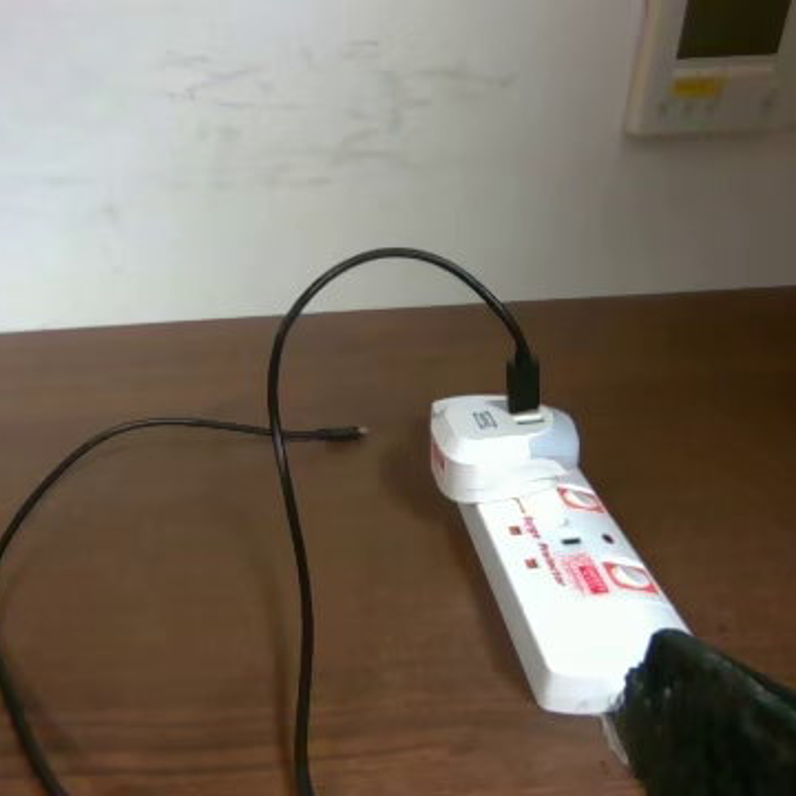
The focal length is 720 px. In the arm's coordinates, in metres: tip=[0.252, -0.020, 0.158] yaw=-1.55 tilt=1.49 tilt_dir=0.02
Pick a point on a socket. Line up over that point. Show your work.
Socket: pixel (573, 580)
Spot straight below the gripper: below the image
Error right in the image ≈ 0.109 m
Error up in the image ≈ 0.163 m
Image right, in the arm's axes = (cos(yaw), sin(yaw)) = (cos(-1.55), sin(-1.55)) = (0.021, -1.000)
Image up, in the arm's axes = (-sin(yaw), cos(yaw)) = (1.000, 0.021)
Move = error right × image right + error up × image up = 0.109 × (0.021, -1.000) + 0.163 × (1.000, 0.021) = (0.165, -0.106) m
Target = tip + move = (0.252, -0.020) + (0.165, -0.106) = (0.417, -0.126) m
Distance to move = √(0.165² + (-0.106)²) = 0.196 m
Lined up before moving (within 0.02 m)? 0.196 ≥ 0.02, so no
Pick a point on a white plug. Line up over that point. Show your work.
White plug: pixel (491, 443)
Spot straight below the gripper: below the image
Error right in the image ≈ 0.086 m
Error up in the image ≈ 0.225 m
Image right, in the arm's axes = (cos(yaw), sin(yaw)) = (cos(-1.55), sin(-1.55)) = (0.021, -1.000)
Image up, in the arm's axes = (-sin(yaw), cos(yaw)) = (1.000, 0.021)
Move = error right × image right + error up × image up = 0.086 × (0.021, -1.000) + 0.225 × (1.000, 0.021) = (0.227, -0.081) m
Target = tip + move = (0.252, -0.020) + (0.227, -0.081) = (0.479, -0.101) m
Distance to move = √(0.227² + (-0.081)²) = 0.241 m
Lined up before moving (within 0.02 m)? 0.241 ≥ 0.02, so no
